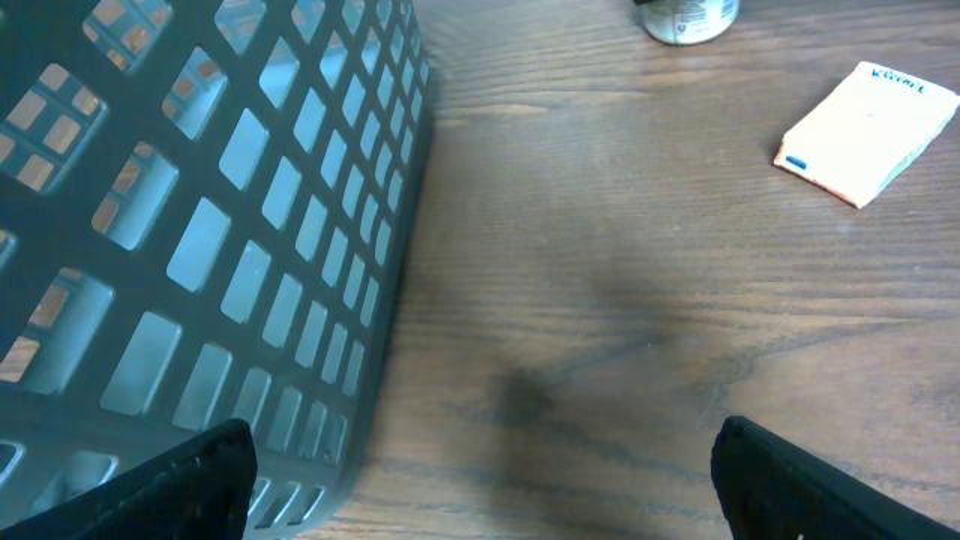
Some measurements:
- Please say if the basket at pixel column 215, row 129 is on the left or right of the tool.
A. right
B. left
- B
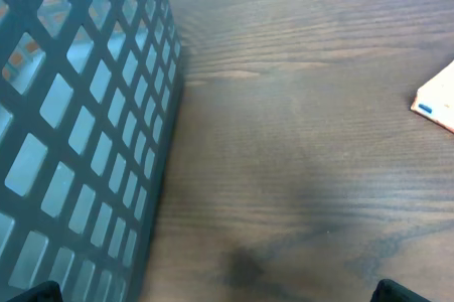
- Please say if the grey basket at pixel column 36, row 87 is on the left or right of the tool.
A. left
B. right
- A
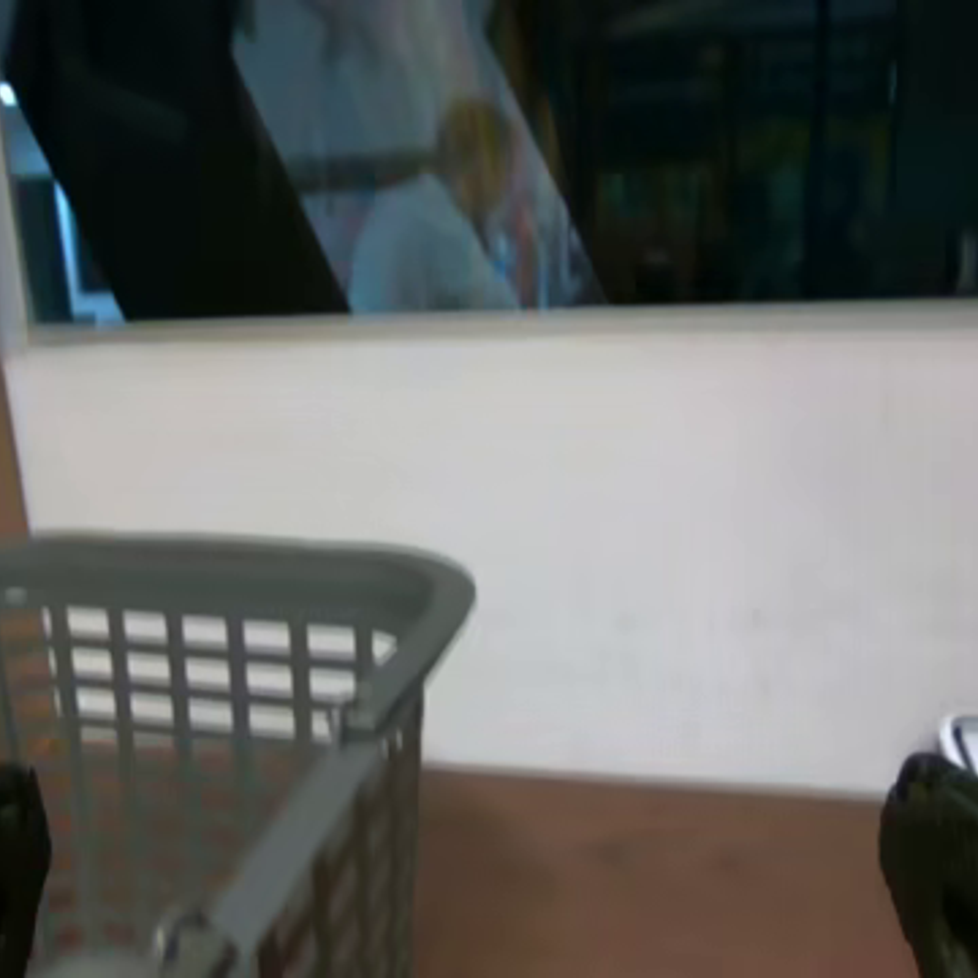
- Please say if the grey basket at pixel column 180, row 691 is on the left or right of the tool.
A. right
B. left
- B
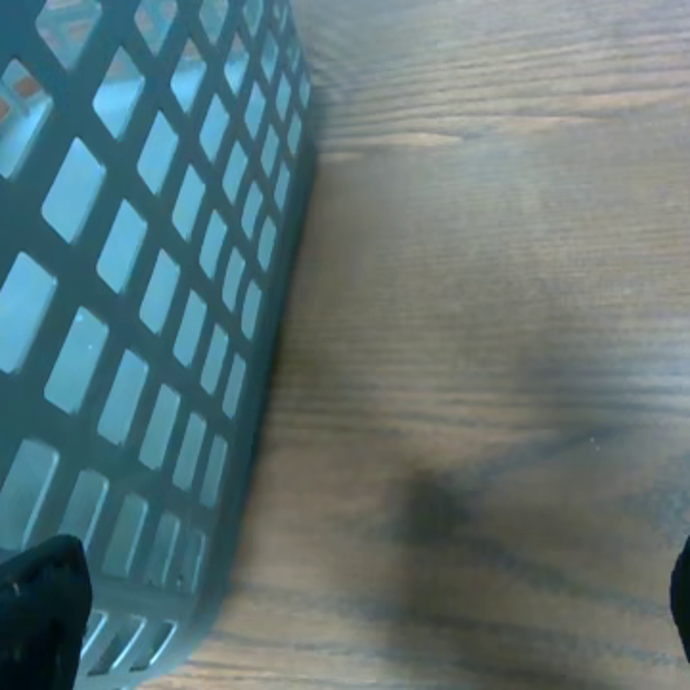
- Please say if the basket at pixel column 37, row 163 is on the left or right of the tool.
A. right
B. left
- B
